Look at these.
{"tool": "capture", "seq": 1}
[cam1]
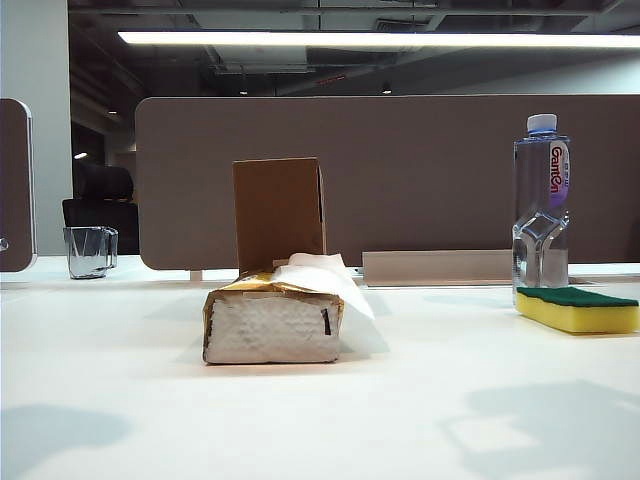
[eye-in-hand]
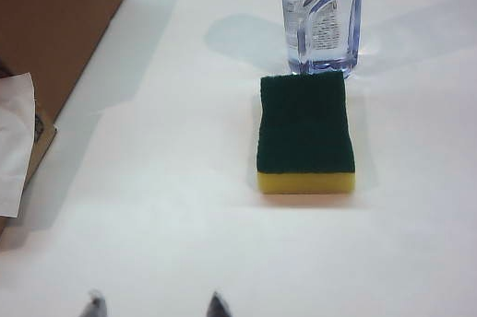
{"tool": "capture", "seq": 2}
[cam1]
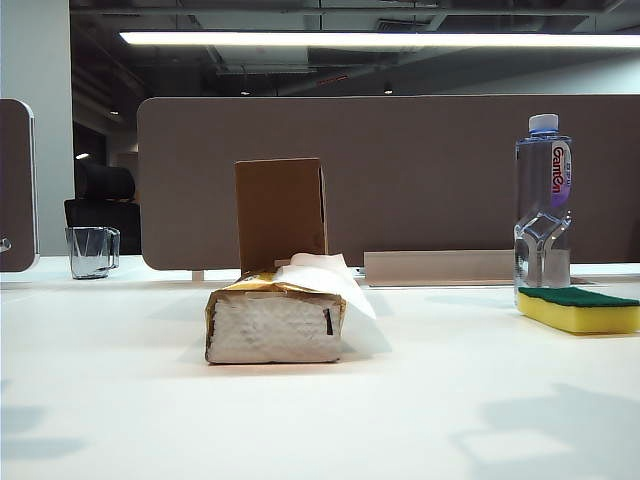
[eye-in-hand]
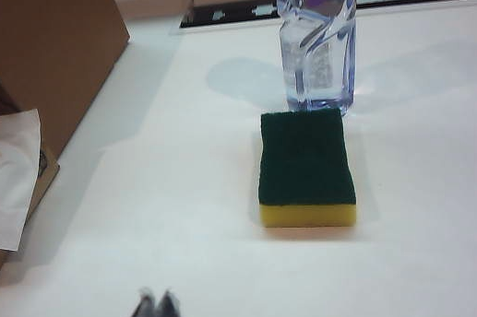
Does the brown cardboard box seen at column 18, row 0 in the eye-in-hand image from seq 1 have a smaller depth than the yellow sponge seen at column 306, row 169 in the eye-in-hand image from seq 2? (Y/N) N
